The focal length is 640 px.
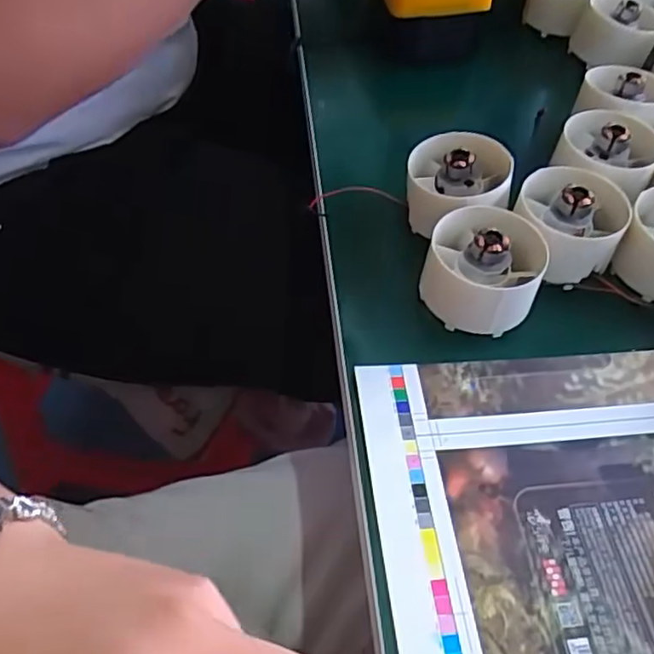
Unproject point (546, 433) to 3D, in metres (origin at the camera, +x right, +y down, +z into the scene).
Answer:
(0.092, 0.044, 0.269)

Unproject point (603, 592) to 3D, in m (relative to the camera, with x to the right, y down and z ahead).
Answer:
(0.099, 0.094, 0.231)

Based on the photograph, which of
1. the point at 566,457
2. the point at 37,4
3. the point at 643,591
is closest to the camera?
the point at 643,591

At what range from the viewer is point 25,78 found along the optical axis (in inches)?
12.49

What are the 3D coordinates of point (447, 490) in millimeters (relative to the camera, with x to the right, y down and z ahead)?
(47, 63, 252)

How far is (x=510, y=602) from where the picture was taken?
22.7cm

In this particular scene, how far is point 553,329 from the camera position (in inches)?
11.92

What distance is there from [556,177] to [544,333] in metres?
0.080

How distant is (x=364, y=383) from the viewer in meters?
0.277

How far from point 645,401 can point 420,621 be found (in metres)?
0.140

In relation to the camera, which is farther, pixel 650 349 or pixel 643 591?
pixel 650 349

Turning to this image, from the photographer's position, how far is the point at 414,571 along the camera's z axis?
232 millimetres

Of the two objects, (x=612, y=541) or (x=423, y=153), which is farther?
(x=423, y=153)

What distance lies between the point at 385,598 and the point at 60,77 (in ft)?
0.941

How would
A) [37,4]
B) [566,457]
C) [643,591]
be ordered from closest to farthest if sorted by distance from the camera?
[643,591] < [566,457] < [37,4]

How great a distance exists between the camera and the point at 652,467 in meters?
0.261

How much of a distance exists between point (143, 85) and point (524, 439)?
0.406 meters

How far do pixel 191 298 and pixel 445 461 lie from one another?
1.147 ft

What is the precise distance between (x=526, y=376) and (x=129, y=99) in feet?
1.246

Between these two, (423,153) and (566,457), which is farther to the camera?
(423,153)

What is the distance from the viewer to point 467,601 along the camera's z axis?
228 mm

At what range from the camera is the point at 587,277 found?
311 millimetres

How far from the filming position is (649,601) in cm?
23.0
